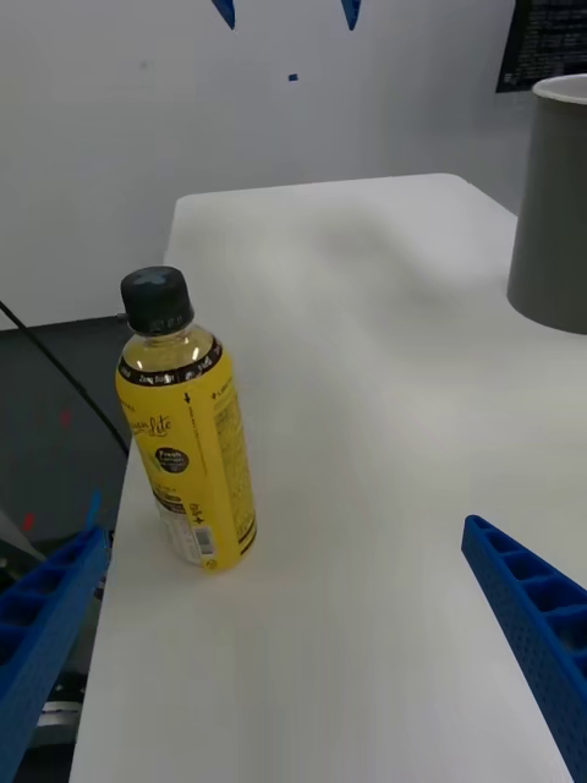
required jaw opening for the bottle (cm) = 5.9
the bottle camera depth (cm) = 24.0
